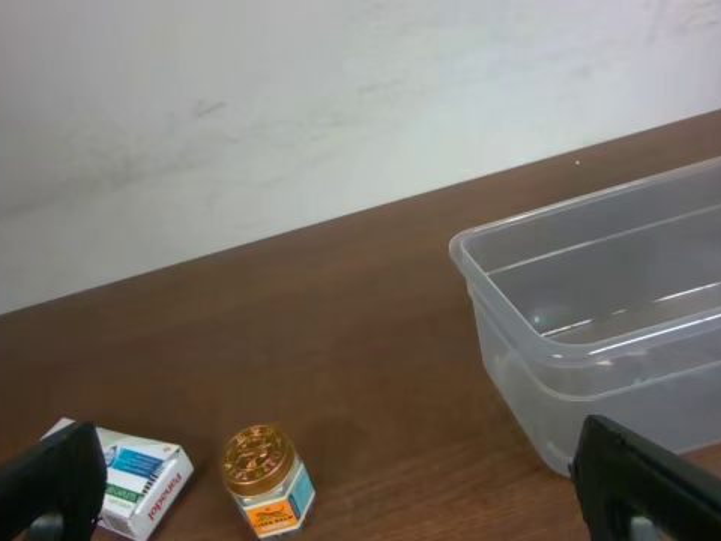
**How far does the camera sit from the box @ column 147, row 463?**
Around 30.2 centimetres.

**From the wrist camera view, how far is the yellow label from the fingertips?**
The gap is 19.8 centimetres.

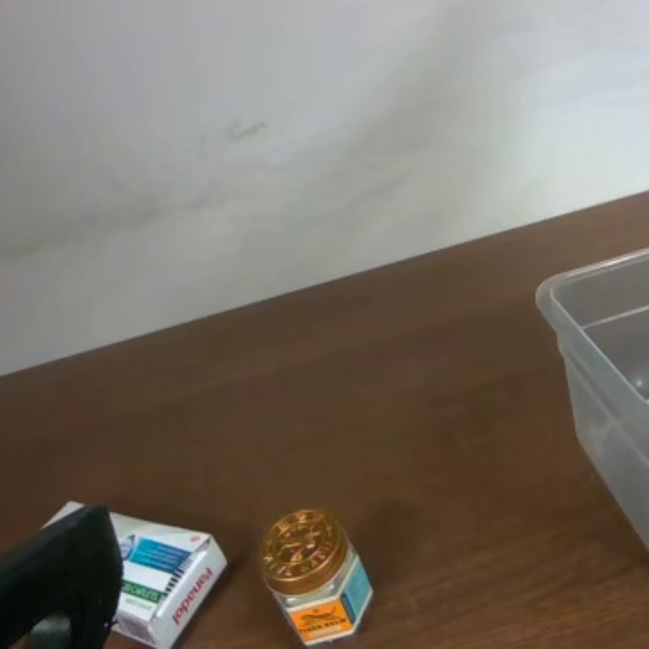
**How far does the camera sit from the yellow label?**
Around 26.2 centimetres.

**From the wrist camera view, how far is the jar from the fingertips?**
The gap is 17.7 centimetres.

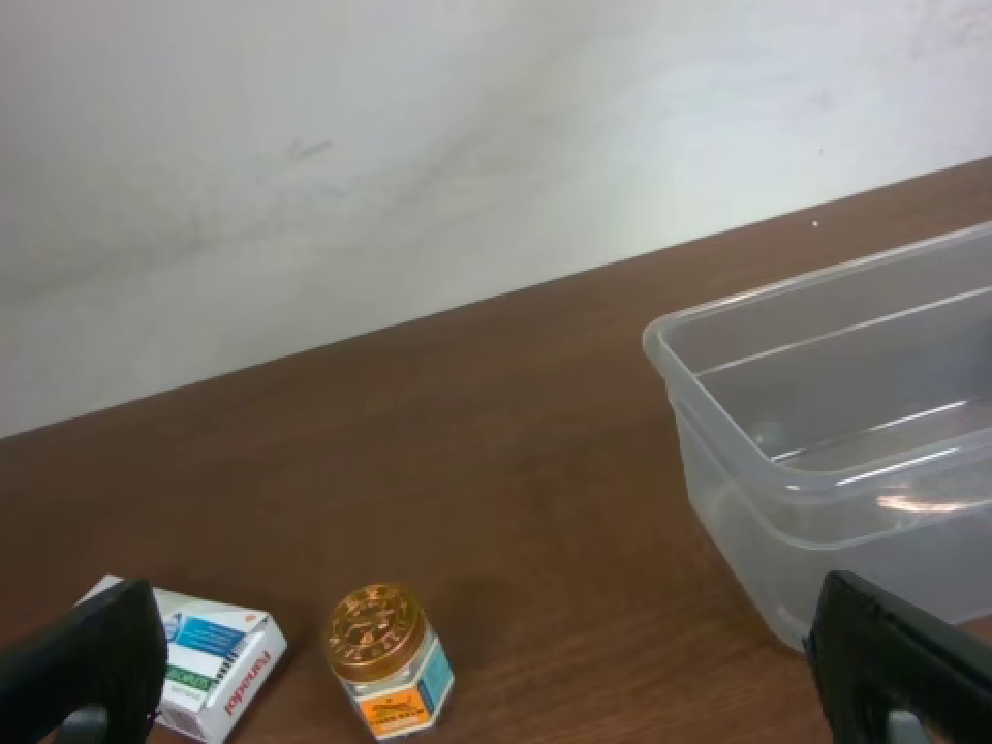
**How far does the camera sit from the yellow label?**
Around 26.2 centimetres.

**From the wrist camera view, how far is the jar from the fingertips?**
The gap is 17.7 centimetres.

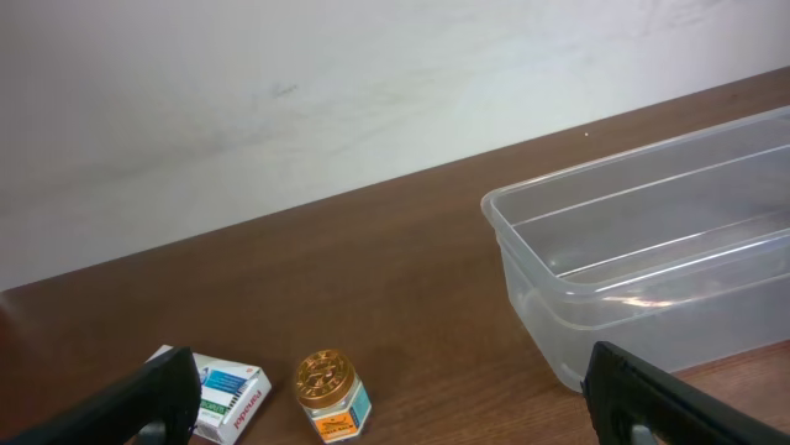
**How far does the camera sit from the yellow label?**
Around 26.3 centimetres.

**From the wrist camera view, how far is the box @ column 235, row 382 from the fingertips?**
The gap is 25.5 centimetres.

